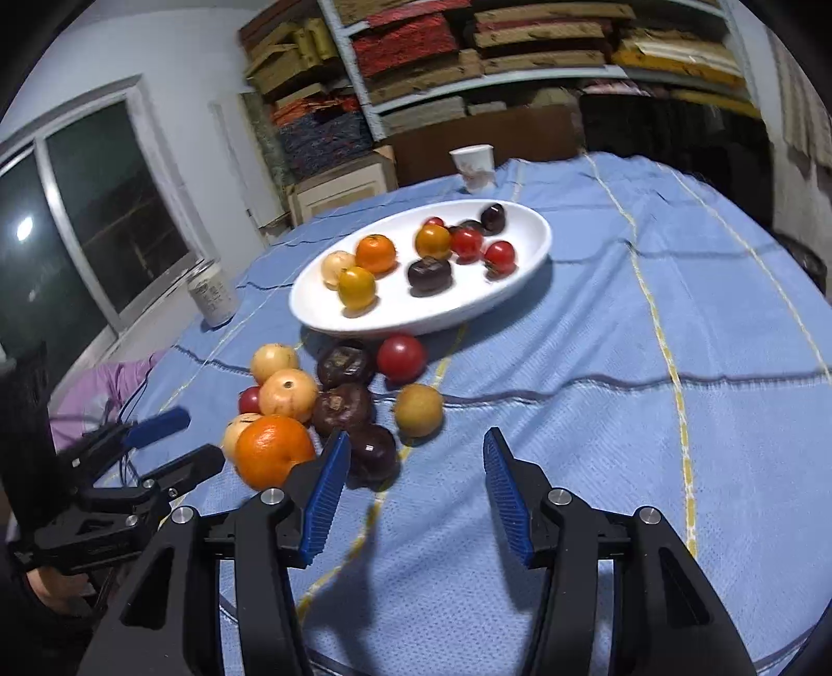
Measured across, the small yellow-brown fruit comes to three centimetres.
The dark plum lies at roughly fifteen centimetres from the camera.
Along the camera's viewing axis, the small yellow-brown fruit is sixteen centimetres out.
